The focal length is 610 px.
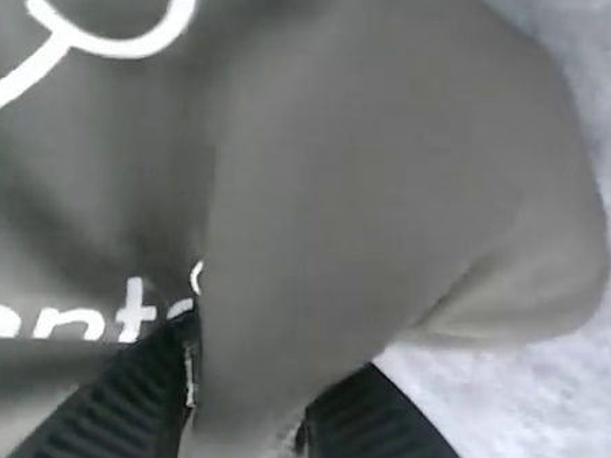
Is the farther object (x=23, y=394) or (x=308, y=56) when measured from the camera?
(x=23, y=394)

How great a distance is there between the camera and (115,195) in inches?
4.58

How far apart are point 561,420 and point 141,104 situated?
13.3 centimetres

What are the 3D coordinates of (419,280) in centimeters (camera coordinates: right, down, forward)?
(2.2, 1.0, 11.8)

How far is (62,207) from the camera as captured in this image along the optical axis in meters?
0.117

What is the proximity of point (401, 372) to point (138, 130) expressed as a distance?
0.285 ft

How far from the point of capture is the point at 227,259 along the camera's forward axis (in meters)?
0.115

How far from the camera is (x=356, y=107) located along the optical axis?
10.4cm

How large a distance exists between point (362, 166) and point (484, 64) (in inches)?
1.05

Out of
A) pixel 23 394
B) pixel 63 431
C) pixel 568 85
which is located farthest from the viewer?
pixel 23 394

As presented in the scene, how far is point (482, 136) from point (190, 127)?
0.052 meters

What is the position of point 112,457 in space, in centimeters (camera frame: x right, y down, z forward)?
(-2.8, 3.3, 8.8)

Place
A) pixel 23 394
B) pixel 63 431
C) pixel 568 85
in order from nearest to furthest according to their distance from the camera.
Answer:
1. pixel 63 431
2. pixel 568 85
3. pixel 23 394

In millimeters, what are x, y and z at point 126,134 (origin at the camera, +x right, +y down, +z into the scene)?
(-32, -17, 111)

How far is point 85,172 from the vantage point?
114 mm

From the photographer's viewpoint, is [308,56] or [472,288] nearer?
[308,56]

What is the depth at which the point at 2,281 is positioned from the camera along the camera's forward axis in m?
0.122

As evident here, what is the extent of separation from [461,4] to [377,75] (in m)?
0.018

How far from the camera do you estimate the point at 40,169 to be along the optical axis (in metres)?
0.113

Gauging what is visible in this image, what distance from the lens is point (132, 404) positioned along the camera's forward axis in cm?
10.0

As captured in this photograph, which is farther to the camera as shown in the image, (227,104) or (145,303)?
(145,303)

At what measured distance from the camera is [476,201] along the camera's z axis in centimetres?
11.3

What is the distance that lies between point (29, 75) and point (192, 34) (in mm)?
29
